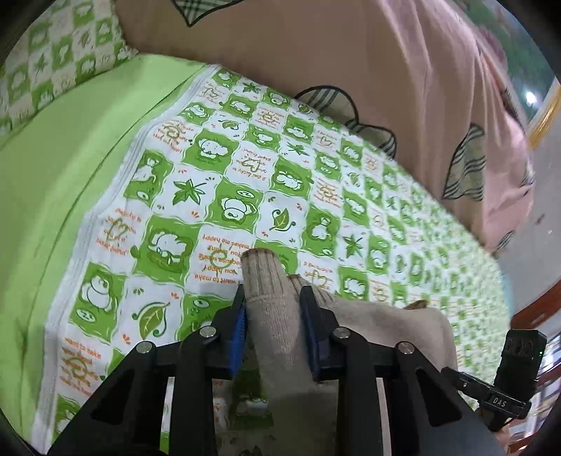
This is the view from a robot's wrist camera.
In the real scene, the point at (264, 327) and the point at (202, 314) are separated by 0.055m, point to point.
From the point at (329, 182) to the point at (286, 182) it is 0.057m.
The estimated depth of the point at (264, 327) from the camera is 0.089m.
The z-distance from the camera to the point at (202, 314) is 0.124m.
The range from the camera to the point at (264, 293) is 0.099m.
The camera is separated from the point at (329, 182) by 0.227m.
The real-world distance between the point at (167, 237) and the point at (264, 293) is approximately 0.079m.
From the viewpoint of this photo, the point at (286, 182) is 0.198m away.
